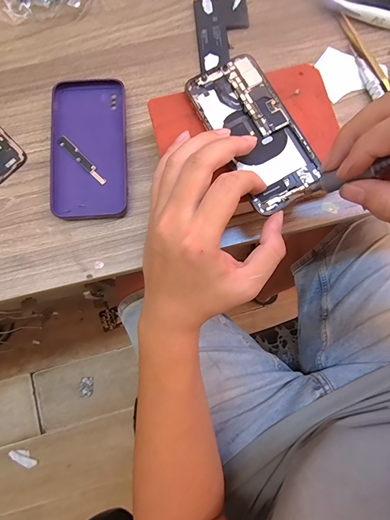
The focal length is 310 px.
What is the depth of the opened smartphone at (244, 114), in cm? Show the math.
Edge pixels: (216, 67), (295, 198)
True size across the view ~ 13.4 cm
Size in pixels = sqrt((295 - 216)**2 + (198 - 67)**2) = 153 px
Distance from the camera = focal length * true size / size in pixels = 310 * 13.4 / 153 = 27.2 cm
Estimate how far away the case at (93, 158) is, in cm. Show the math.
Edge pixels: (89, 79), (89, 218)
True size across the view ~ 13.9 cm
Size in pixels = 218 - 79 = 139 px
Distance from the camera = focal length * true size / size in pixels = 310 * 13.9 / 139 = 31.0 cm
